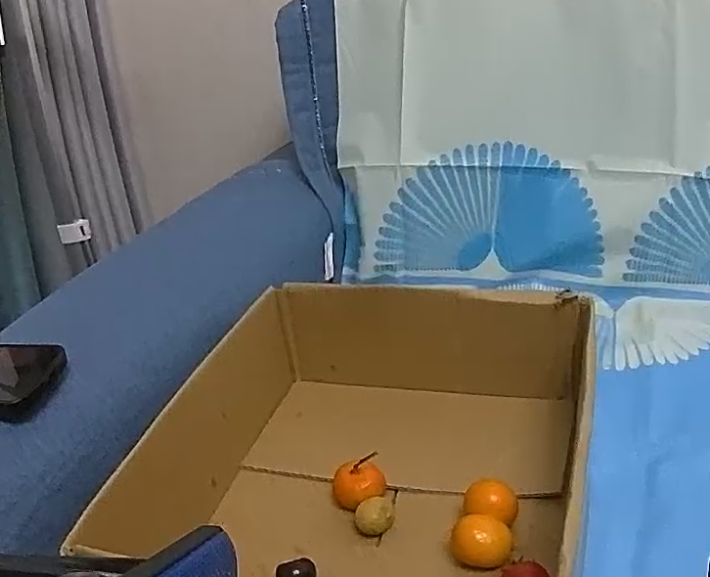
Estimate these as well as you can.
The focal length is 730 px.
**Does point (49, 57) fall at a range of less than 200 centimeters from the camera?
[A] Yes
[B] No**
[A]

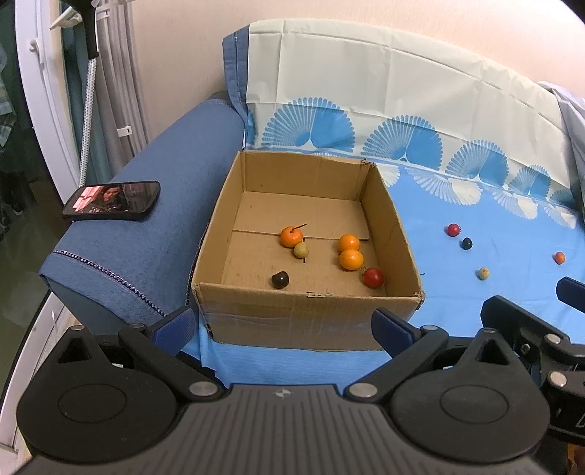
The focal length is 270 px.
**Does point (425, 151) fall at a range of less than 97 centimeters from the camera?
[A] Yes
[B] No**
[A]

